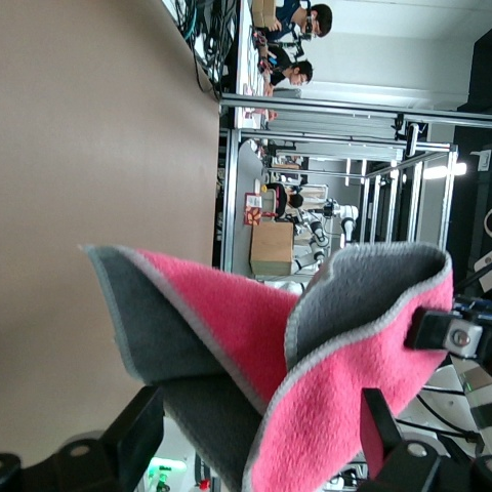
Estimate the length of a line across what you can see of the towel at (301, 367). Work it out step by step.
Real size ≈ 16.0 cm
Endpoints: (127, 370), (439, 365)
Apparent size = sqrt((439 - 127)^2 + (370 - 365)^2) = 312 px
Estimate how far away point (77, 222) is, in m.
0.55
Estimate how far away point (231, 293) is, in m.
0.20
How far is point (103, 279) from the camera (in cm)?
19.1
